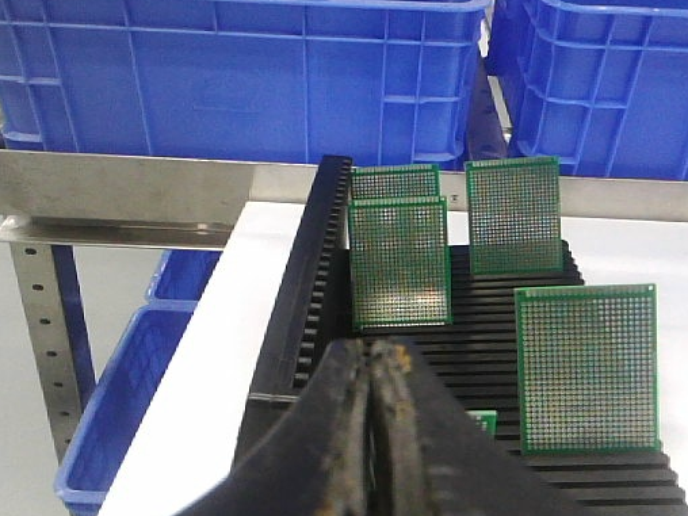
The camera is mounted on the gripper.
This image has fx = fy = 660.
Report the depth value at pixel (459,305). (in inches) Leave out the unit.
16.2
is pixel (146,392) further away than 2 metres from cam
Nope
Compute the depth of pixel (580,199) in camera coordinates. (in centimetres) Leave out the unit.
58.2
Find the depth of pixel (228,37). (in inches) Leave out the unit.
20.6
